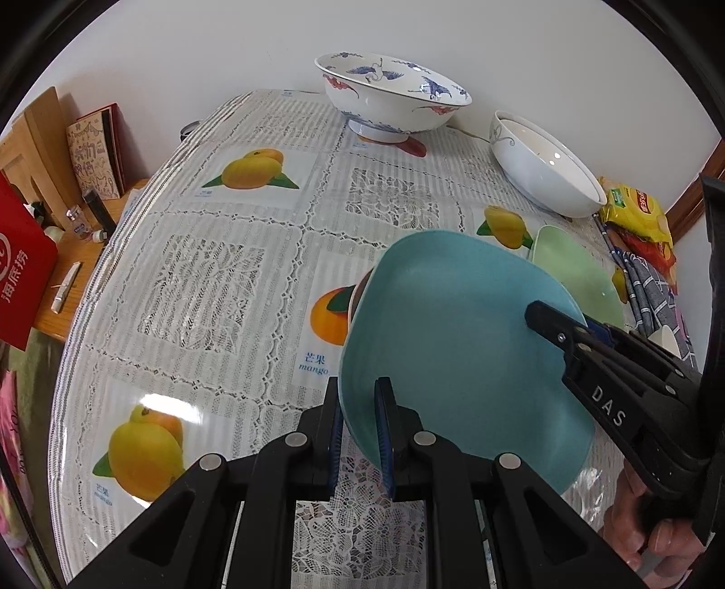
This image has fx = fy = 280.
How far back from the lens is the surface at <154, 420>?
Roughly 4.8 in from the viewpoint.
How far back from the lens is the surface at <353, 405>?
Roughly 4.6 in from the viewpoint.
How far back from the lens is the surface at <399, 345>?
Roughly 5.7 in from the viewpoint.
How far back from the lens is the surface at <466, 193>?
Roughly 10.1 in from the viewpoint.
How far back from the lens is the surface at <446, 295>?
Roughly 6.5 in from the viewpoint.
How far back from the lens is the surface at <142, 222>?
Roughly 6.8 in from the viewpoint.
